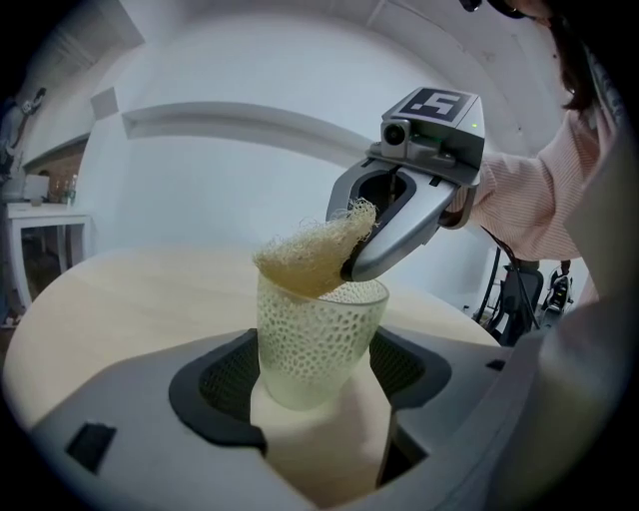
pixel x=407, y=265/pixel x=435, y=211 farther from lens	pixel x=407, y=265
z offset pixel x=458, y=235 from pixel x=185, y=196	534 millimeters
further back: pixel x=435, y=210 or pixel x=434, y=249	pixel x=434, y=249
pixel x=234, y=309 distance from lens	201 millimeters
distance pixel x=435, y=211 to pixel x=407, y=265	1222 millimeters
